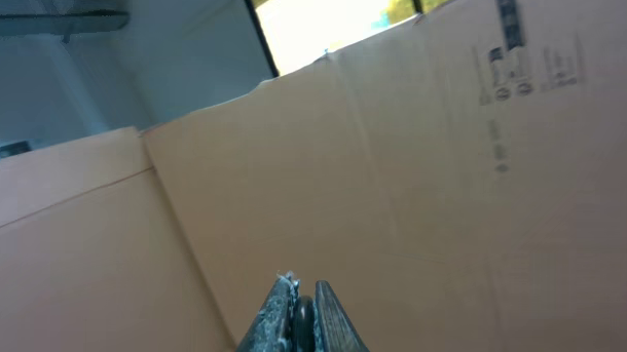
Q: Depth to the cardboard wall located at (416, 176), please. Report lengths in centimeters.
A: 53.5 centimeters.
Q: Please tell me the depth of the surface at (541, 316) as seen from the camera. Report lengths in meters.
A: 0.510 meters.
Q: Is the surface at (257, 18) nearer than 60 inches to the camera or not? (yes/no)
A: No.
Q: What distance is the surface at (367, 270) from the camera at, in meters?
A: 0.661 meters.
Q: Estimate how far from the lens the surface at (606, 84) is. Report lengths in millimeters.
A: 371 millimeters.
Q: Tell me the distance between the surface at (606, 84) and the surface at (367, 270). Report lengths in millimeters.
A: 465 millimeters.
